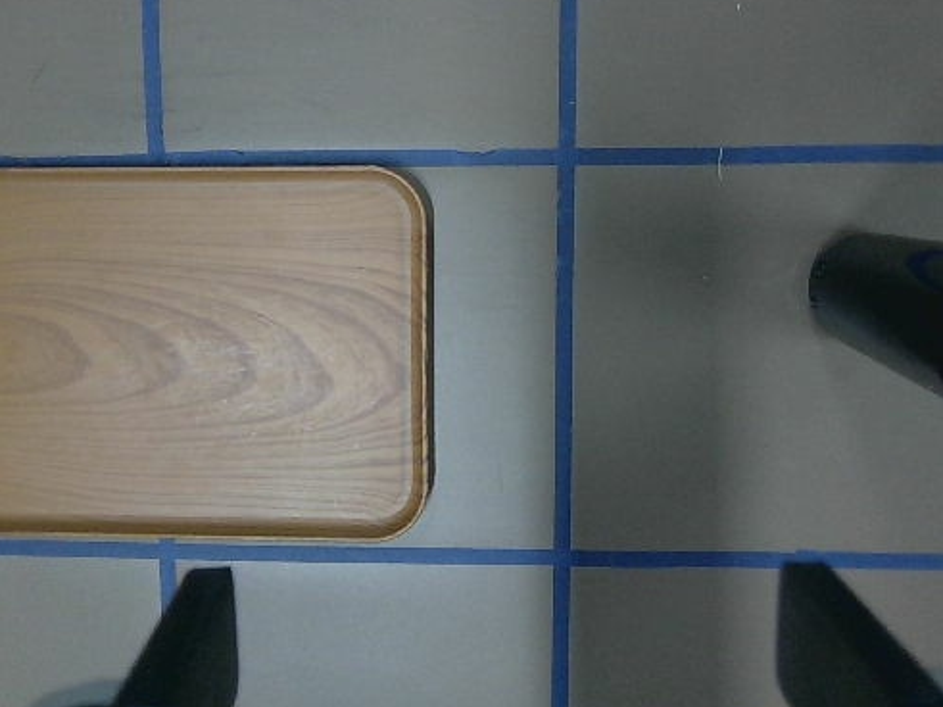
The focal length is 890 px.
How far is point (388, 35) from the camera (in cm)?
51.5
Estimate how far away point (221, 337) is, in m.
0.533
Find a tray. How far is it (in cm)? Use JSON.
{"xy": [171, 350], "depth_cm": 53.6}
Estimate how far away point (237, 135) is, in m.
0.524
